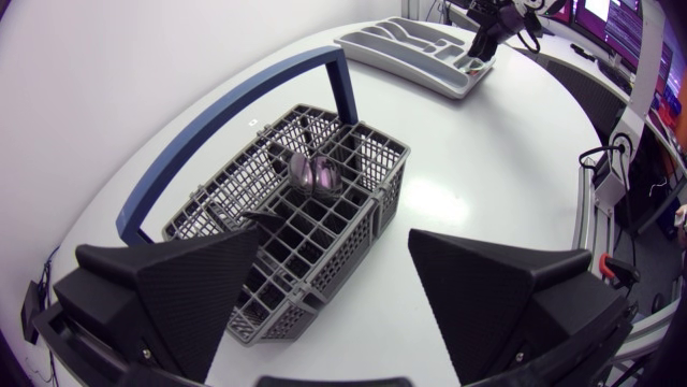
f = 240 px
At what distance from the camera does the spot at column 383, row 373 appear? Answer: roughly 19.2 cm
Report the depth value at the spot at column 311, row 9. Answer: roughly 72.5 cm
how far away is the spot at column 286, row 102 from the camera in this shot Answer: roughly 49.9 cm
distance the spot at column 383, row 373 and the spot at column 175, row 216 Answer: roughly 27.0 cm
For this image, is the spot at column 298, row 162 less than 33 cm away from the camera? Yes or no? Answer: yes
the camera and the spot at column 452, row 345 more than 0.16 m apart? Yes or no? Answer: no
